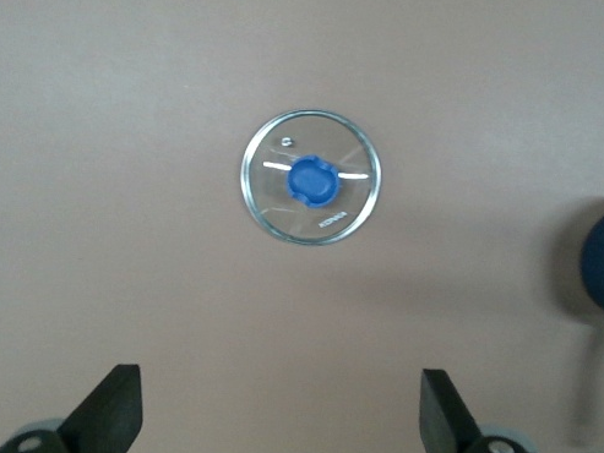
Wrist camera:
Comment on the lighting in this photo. The lighting is soft and rather dim, with a darker shadow towards the right edge.
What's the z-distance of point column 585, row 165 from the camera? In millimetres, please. 605 mm.
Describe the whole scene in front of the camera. A round glass lid with a metal rim and a blue knob lies on a plain, greyish-beige surface. Two dark gripper fingers poke in from the bottom corners. Part of a dark blue rounded object shows at the right edge, with a shadow beside it.
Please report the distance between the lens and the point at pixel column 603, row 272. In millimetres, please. 570 mm.
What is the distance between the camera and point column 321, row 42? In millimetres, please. 575 mm.
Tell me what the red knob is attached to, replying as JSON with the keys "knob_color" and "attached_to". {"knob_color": "blue, not red", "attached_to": "round glass lid"}
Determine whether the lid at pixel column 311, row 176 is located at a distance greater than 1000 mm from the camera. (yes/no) No.
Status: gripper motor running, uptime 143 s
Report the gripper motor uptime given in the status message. 143 s
